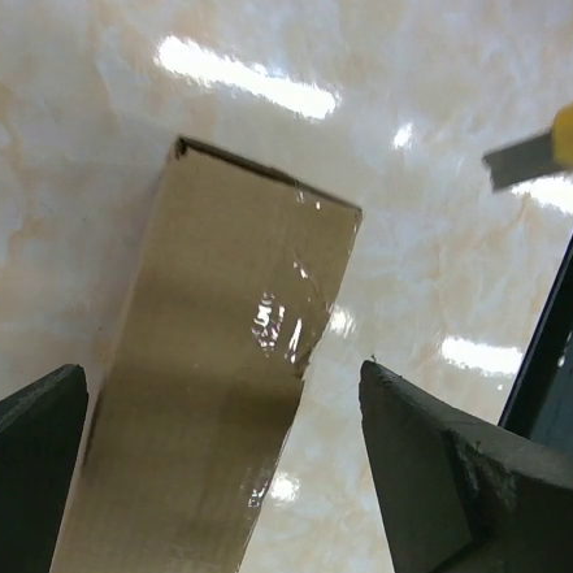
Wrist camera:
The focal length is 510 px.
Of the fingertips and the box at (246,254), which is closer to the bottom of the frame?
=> The fingertips are closer to the bottom edge than the box at (246,254).
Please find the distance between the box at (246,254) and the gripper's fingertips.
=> The fingertips are 4.0 cm from the box at (246,254).
